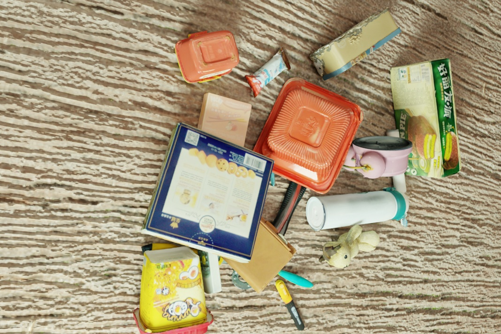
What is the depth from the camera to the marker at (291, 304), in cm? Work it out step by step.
Edge pixels: (277, 279), (302, 330)
Actual size across the line of sight: about 11.2 cm
Size in the image = sqrt((302 - 277)^2 + (330 - 279)^2) = 57 px
Focal length: about 430 px
Distance = focal length * actual size / size in the image = 430 * 11.2 / 57 = 84.5 cm
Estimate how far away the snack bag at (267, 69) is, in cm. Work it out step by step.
Edge pixels: (249, 86), (287, 57)
Actual size across the line of sight: about 8.8 cm
Size in the image = sqrt((287 - 249)^2 + (86 - 57)^2) = 48 px
Distance = focal length * actual size / size in the image = 430 * 8.8 / 48 = 78.8 cm
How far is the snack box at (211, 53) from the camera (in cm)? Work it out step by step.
Edge pixels: (176, 55), (239, 56)
Actual size across the line of sight: about 10.4 cm
Size in the image = sqrt((239 - 176)^2 + (56 - 55)^2) = 63 px
Distance = focal length * actual size / size in the image = 430 * 10.4 / 63 = 71.0 cm
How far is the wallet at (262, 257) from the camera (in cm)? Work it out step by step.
Edge pixels: (275, 227), (234, 270)
Actual size across the line of sight: about 10.7 cm
Size in the image = sqrt((275 - 234)^2 + (270 - 227)^2) = 59 px
Distance = focal length * actual size / size in the image = 430 * 10.7 / 59 = 78.0 cm
